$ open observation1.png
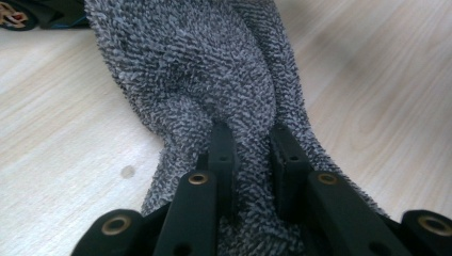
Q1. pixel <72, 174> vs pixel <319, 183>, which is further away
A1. Pixel <72, 174>

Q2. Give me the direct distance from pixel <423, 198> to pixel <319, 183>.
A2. 12.0cm

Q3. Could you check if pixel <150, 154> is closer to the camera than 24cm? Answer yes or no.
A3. Yes

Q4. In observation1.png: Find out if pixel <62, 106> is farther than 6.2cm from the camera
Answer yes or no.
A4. Yes

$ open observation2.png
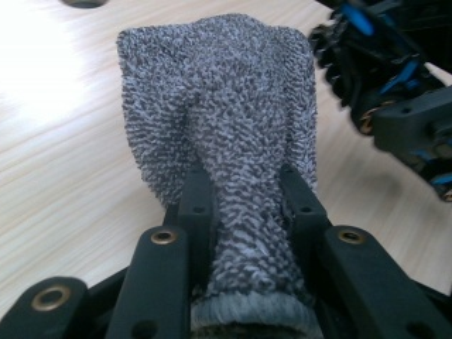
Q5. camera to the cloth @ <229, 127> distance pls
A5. 9.7cm

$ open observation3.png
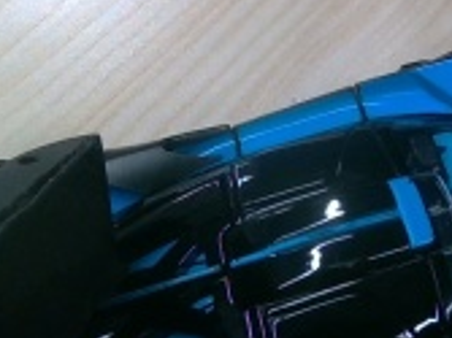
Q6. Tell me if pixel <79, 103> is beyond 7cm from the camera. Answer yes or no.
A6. Yes

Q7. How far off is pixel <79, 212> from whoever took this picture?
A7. 8.6cm

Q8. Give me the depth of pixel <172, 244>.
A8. 9.5cm

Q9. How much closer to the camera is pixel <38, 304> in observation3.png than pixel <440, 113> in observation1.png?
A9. 8.5cm

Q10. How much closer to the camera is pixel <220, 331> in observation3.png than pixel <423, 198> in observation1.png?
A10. 4.3cm

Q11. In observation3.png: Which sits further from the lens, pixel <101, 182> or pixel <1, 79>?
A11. Pixel <1, 79>

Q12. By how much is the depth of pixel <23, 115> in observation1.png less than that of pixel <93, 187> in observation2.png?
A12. 8.0cm

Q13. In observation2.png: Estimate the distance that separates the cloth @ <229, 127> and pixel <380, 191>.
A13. 18.8cm

